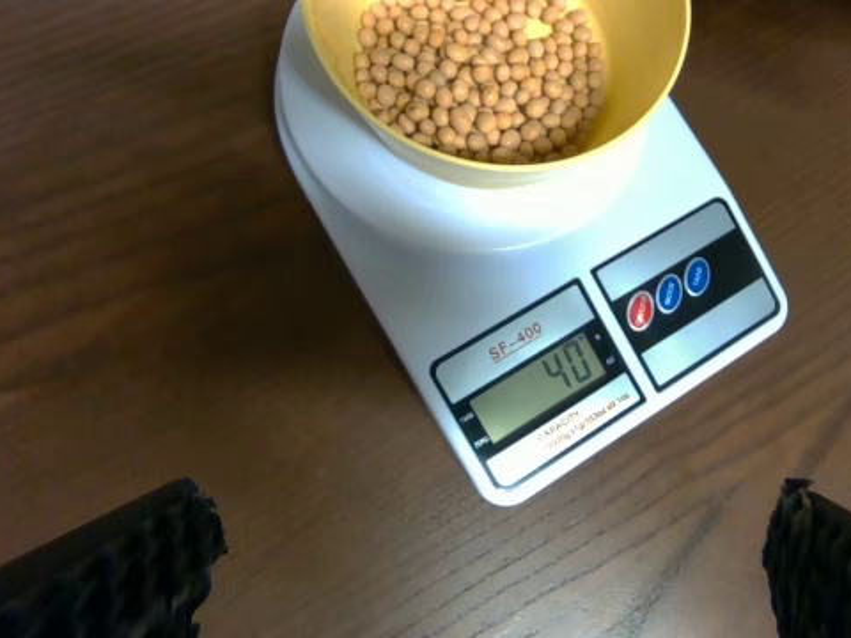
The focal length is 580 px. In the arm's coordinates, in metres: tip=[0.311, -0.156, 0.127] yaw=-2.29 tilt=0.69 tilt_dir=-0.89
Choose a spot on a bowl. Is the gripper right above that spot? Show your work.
Bowl: pixel (646, 107)
Going straight down, the gripper lands at: (447, 479)
Offset right in the picture ≈ 0.052 m
Offset up in the picture ≈ 0.113 m
Picture right, in the arm's axes = (cos(yaw), sin(yaw)) = (cos(-2.29), sin(-2.29)) = (-0.659, -0.752)
Picture up, in the arm's axes = (-sin(yaw), cos(yaw)) = (0.752, -0.659)
Move = offset right × picture right + offset up × picture up = 0.052 × (-0.659, -0.752) + 0.113 × (0.752, -0.659) = (0.051, -0.114) m
Goal = tip + move = (0.311, -0.156) + (0.051, -0.114) = (0.362, -0.270) m
Distance to move = √(0.051² + (-0.114)²) = 0.125 m
Lined up (within 0.02 m)? 0.125 ≥ 0.02, so no
